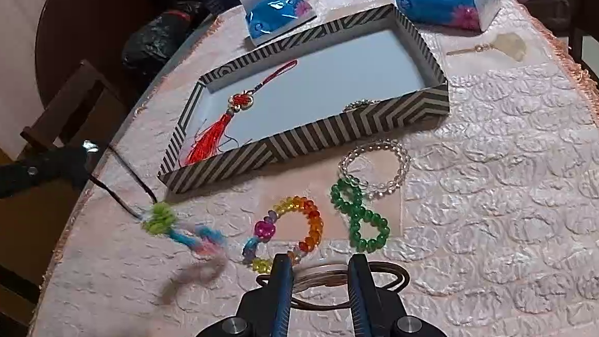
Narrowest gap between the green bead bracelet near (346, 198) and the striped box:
4.2 cm
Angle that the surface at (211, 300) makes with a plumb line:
90°
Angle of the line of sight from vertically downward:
48°
